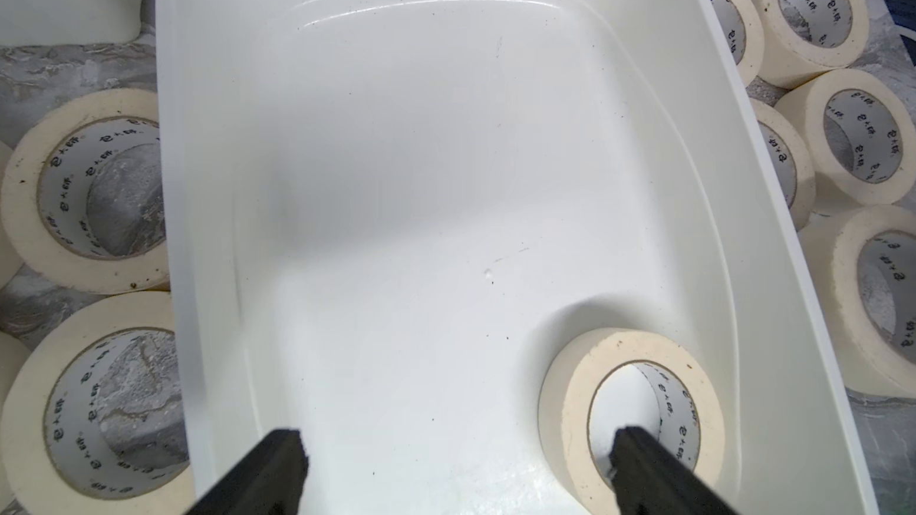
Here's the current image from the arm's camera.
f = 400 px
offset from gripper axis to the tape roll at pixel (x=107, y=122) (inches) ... 8.1 left / 1.4 up
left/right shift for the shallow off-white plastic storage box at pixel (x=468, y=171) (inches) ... 0.3 right
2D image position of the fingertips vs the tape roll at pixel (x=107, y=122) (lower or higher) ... lower
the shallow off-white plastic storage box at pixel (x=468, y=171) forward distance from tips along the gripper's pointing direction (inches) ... 8.8
